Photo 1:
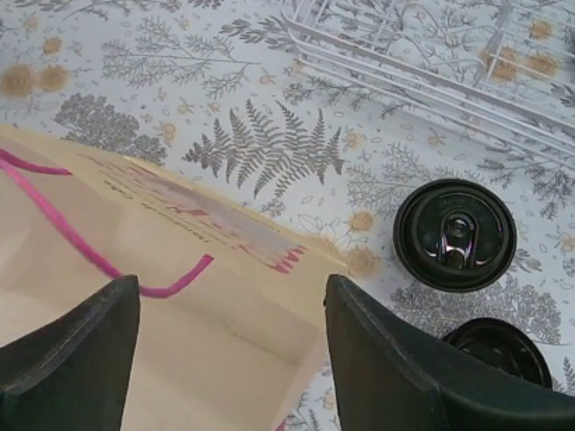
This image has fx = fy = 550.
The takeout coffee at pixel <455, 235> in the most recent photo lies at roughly 42 cm from the camera.
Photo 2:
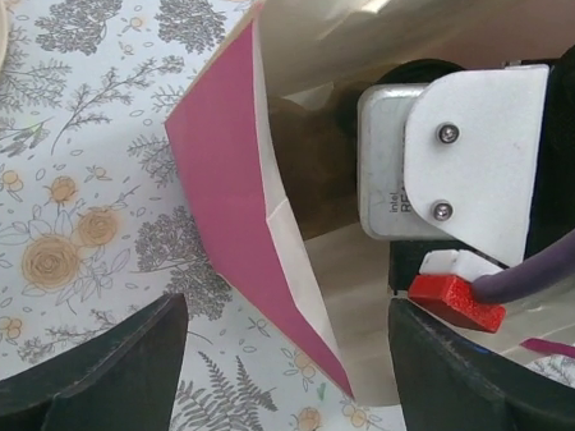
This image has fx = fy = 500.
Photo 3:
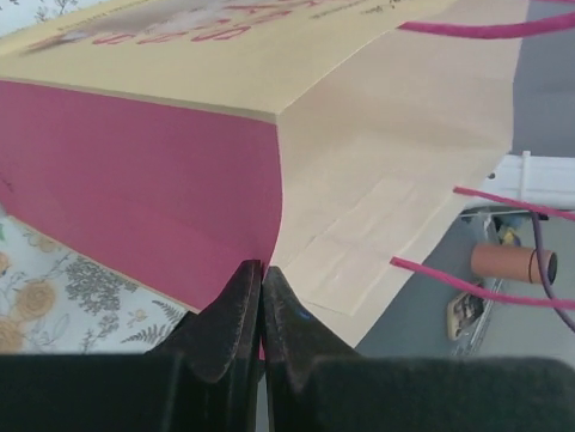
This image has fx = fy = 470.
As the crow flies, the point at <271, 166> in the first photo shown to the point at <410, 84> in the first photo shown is 16 cm.
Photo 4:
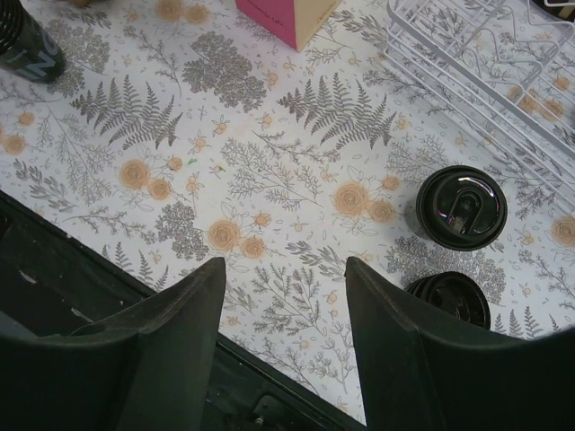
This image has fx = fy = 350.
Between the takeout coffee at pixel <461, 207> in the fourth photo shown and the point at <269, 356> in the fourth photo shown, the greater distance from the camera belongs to the point at <269, 356> in the fourth photo shown.
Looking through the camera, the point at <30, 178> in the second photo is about 38 cm away.
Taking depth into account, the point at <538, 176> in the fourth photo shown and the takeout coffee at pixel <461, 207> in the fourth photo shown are 18 cm apart.
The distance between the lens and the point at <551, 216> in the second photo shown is 18 cm.
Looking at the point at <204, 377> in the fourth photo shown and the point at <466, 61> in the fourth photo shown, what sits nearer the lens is the point at <204, 377> in the fourth photo shown.
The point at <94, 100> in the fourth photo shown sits 48 cm from the camera.
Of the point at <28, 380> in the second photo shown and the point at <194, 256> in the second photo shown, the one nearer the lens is the point at <28, 380> in the second photo shown.
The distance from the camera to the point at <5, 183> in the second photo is 37 cm.
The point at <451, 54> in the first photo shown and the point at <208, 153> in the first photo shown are 26 cm apart.
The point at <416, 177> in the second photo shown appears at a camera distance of 13 cm.
